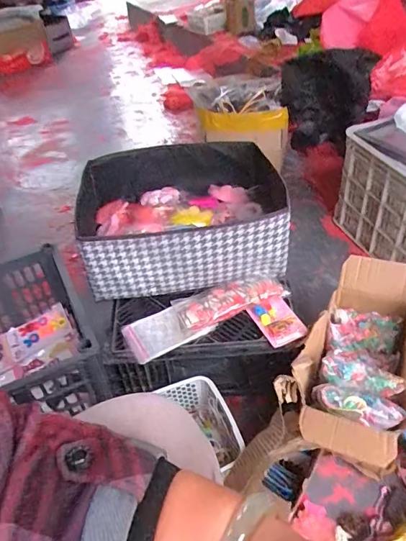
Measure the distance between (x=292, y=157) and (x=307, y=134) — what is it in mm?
105

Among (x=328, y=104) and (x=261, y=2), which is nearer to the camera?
(x=328, y=104)

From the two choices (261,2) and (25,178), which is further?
(261,2)

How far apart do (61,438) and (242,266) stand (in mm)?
592

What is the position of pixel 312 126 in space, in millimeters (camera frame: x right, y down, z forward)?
(394, -518, 1522)

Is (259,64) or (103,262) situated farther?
(259,64)

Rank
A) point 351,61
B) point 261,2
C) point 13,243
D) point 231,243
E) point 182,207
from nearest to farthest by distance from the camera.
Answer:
point 231,243
point 182,207
point 351,61
point 13,243
point 261,2

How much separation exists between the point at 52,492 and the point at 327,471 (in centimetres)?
66.2

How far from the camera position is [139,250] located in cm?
79.6

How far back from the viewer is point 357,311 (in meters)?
0.887

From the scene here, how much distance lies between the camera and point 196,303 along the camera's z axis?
34.11 inches

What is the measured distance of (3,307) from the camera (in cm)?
96.8

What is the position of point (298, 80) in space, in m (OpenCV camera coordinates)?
(0.306, -0.610, 1.361)

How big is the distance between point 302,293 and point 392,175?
1.221 ft

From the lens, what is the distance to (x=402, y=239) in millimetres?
1081

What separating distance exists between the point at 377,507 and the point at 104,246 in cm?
67.8

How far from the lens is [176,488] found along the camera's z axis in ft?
0.939

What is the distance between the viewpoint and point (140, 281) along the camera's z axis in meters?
0.869

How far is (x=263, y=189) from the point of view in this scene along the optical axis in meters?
1.045

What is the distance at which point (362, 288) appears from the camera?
0.876 meters

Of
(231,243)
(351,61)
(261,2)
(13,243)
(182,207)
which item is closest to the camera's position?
(231,243)

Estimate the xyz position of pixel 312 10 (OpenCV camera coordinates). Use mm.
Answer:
(570, -1351, 2205)

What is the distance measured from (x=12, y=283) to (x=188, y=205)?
43.4 centimetres
